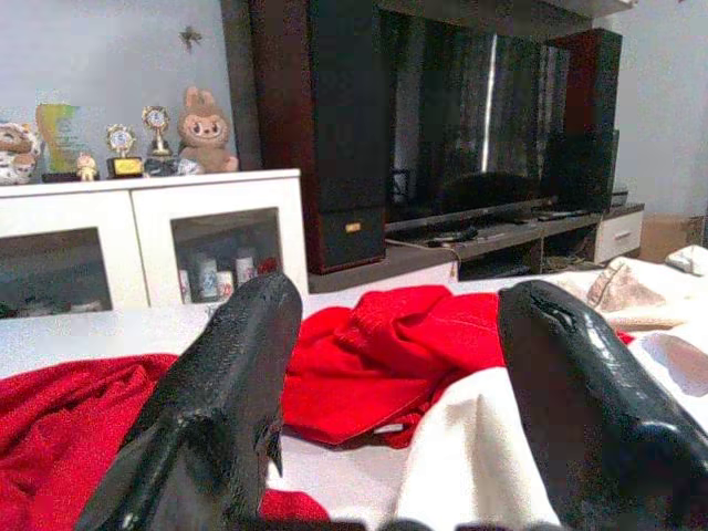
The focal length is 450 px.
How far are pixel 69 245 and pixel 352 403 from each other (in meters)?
0.76

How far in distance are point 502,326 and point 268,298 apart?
54 mm

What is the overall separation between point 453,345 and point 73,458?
0.22 m

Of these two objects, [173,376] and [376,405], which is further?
[376,405]

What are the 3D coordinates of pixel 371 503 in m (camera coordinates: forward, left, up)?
(0.247, -0.005, -0.133)

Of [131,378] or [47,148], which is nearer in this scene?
[131,378]

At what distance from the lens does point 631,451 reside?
0.06 metres

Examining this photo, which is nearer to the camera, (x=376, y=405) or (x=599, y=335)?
(x=599, y=335)

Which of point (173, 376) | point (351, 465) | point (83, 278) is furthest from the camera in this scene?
point (83, 278)

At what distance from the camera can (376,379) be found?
12.39 inches

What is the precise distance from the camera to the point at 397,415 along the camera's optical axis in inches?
11.97

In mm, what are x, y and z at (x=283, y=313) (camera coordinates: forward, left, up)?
(88, 15, -10)

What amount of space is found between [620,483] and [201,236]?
1.00m

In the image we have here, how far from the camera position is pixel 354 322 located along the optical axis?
332mm

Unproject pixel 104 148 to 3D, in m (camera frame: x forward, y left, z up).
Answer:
(1.155, 0.672, 0.303)

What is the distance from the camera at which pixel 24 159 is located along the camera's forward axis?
1.01 metres

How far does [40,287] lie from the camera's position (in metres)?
0.82

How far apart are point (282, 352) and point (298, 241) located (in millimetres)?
1034

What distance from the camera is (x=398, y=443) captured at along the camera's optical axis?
297mm

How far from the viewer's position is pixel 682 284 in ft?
1.39

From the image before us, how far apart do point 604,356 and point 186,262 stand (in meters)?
1.00

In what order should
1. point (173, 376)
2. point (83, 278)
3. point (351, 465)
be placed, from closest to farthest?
point (173, 376) → point (351, 465) → point (83, 278)

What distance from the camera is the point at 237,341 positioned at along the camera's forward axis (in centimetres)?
7.1
